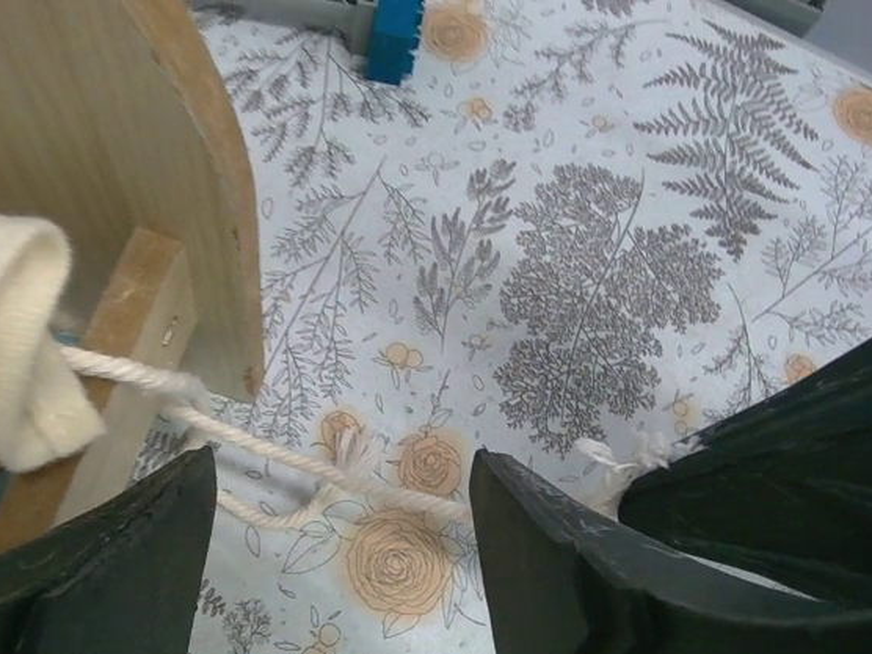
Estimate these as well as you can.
the small pale wooden block @ (141, 325) side-to-side offset relative to the gripper = 1.9in to the left
the small pale wooden block @ (141, 325) approach depth from the jaw tips = 1.2in
